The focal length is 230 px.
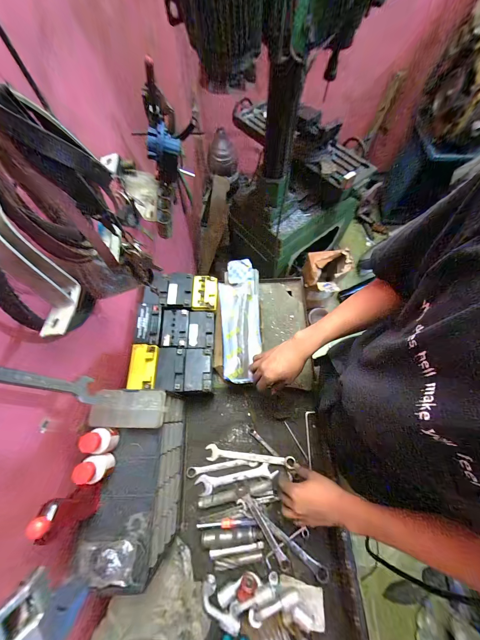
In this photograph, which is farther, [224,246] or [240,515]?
[224,246]

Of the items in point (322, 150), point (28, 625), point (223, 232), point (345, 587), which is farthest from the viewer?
point (223, 232)

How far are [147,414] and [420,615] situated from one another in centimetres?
152.8

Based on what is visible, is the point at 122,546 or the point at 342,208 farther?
the point at 342,208

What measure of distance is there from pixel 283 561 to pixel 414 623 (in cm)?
107.2

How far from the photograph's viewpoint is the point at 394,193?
1.39 meters

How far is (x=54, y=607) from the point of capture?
0.633ft

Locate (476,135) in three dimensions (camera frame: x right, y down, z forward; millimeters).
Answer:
(1113, -868, 1102)

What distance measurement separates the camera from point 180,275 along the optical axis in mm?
690

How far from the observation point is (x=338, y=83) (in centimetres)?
116.9

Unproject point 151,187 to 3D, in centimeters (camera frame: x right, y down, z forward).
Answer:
(-23.6, -35.4, 62.3)

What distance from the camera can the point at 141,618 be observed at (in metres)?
0.45

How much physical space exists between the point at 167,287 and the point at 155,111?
0.39 meters

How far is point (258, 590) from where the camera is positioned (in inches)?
18.54

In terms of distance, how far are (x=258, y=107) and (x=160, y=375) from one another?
142.2 centimetres

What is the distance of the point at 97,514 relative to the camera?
38.4 cm

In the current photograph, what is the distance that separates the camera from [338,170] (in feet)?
3.42

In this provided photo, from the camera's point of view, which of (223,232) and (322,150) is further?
(223,232)

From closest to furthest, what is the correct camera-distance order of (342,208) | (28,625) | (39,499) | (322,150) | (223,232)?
(28,625)
(39,499)
(322,150)
(342,208)
(223,232)

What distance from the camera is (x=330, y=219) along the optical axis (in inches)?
48.63

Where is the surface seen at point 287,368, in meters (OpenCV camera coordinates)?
(0.100, 0.102, 0.488)

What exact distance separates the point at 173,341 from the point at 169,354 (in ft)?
0.12

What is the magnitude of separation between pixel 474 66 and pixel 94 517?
1880mm
